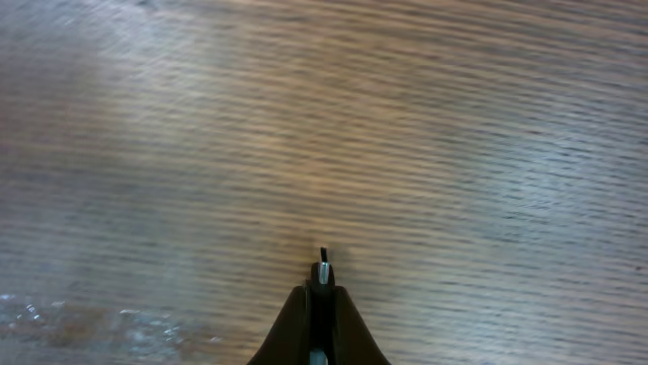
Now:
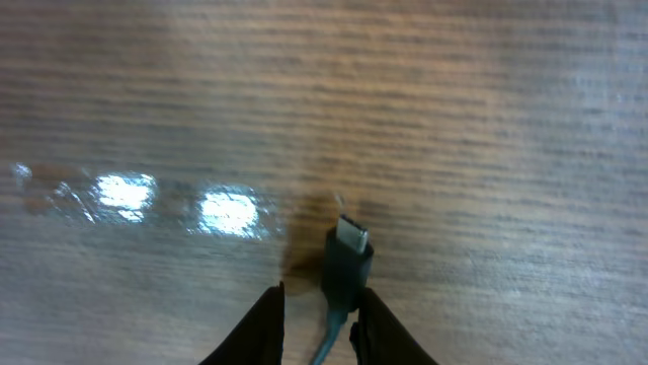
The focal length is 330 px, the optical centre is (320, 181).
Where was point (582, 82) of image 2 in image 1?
[440, 263]
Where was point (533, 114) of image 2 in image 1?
[411, 281]
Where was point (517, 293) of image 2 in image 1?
out of view
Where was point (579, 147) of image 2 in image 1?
[444, 304]
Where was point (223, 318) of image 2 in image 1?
out of view
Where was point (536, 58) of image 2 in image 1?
[409, 247]
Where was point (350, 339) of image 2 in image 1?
out of view
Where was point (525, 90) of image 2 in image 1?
[405, 266]
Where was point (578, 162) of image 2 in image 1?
[445, 314]
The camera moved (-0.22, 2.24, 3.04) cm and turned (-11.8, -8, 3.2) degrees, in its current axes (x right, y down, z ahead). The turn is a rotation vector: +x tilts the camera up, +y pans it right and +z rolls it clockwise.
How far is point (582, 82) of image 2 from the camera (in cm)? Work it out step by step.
Same point in image 1: (440, 263)
Lens distortion: small
Without the rotation = (440, 263) rotated by (11.8, 8, -3.2) degrees = (494, 188)
Disparity in y = 188 - 82 = 106 px
Pixels from centre = 188 - 181 = 7 px
Depth = (focal length * move down - pixels from centre * move ahead) / disparity = (330 * 2.24 - 7 * 3.04) / 106 = (739.2 - 21.28) / 106 = 717.92 / 106 = 6.8 cm
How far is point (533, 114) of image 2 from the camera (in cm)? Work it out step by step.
Same point in image 1: (411, 281)
Lens distortion: small
Without the rotation = (411, 281) rotated by (11.8, 8, -3.2) degrees = (462, 207)
Disparity in y = 207 - 114 = 93 px
Pixels from centre = 207 - 181 = 26 px
Depth = (focal length * move down - pixels from centre * move ahead) / disparity = (330 * 2.24 - 26 * 3.04) / 93 = (739.2 - 79.04) / 93 = 660.16 / 93 = 7.1 cm
